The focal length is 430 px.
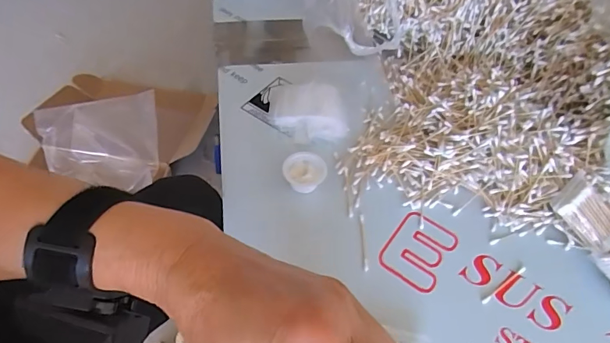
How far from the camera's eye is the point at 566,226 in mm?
525

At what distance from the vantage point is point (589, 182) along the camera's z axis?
0.515 m

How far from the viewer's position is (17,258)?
0.719 ft

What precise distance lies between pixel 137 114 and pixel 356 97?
0.640 meters

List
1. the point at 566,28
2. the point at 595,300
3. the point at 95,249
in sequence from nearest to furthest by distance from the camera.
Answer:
1. the point at 95,249
2. the point at 595,300
3. the point at 566,28

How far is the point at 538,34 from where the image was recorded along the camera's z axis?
636 mm

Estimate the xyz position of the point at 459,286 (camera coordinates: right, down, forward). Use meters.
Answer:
(0.174, 0.130, 0.482)

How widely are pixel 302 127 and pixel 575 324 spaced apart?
1.289 ft

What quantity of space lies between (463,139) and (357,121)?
145 millimetres

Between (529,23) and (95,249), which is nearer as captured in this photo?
(95,249)

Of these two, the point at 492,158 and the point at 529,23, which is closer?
the point at 492,158

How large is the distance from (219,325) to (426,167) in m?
0.424

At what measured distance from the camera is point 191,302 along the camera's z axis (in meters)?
0.196

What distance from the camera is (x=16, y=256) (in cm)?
21.9

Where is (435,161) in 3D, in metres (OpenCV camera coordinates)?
(0.171, -0.013, 0.557)

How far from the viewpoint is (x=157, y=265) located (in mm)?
205

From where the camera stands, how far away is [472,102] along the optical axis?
573 millimetres

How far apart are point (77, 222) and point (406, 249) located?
0.378 metres

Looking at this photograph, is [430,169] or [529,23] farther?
[529,23]

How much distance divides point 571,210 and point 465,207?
11.5 centimetres

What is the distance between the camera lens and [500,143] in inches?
21.46

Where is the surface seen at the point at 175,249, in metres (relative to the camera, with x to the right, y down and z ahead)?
(-0.064, 0.038, 0.211)

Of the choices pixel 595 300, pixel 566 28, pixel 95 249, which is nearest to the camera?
pixel 95 249
